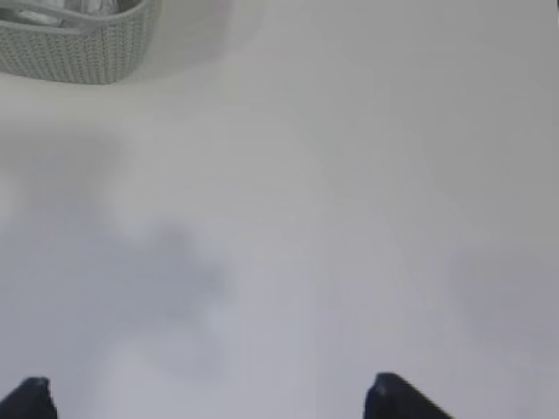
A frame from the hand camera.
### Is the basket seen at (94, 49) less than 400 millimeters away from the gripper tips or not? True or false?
True

